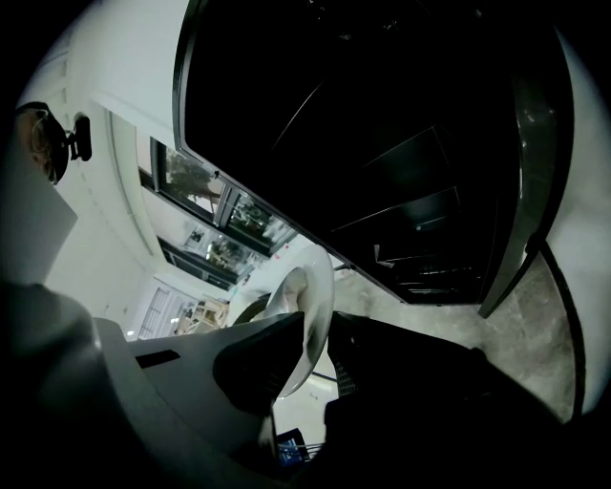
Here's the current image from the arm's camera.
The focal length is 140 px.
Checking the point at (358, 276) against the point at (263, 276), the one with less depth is the point at (358, 276).
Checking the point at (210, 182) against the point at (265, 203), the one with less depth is the point at (265, 203).
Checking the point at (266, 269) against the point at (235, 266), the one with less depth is the point at (266, 269).
